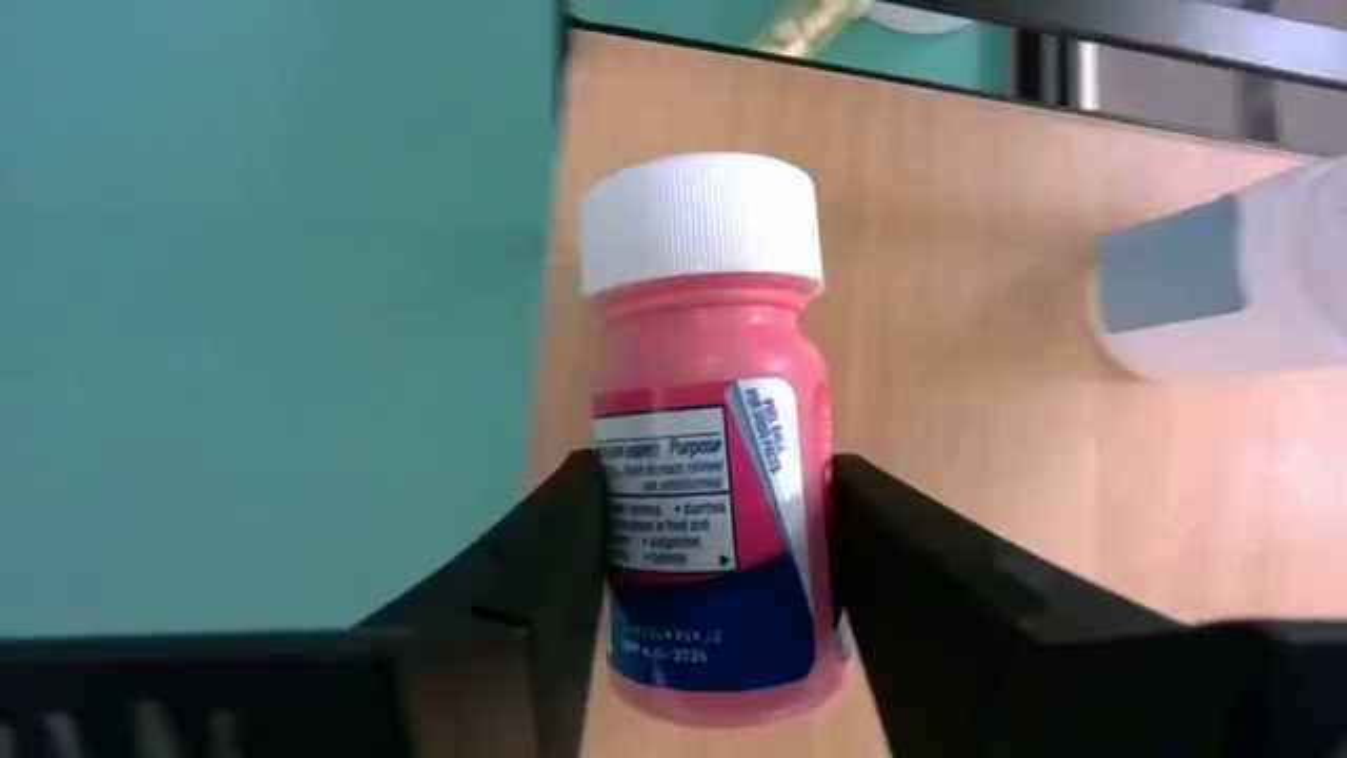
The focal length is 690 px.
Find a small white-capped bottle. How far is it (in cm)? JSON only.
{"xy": [1219, 274], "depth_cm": 10.9}
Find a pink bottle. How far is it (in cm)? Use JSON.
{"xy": [706, 430], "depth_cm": 8.7}
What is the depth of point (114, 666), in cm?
3.4
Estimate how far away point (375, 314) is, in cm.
26.5
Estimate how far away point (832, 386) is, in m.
0.131
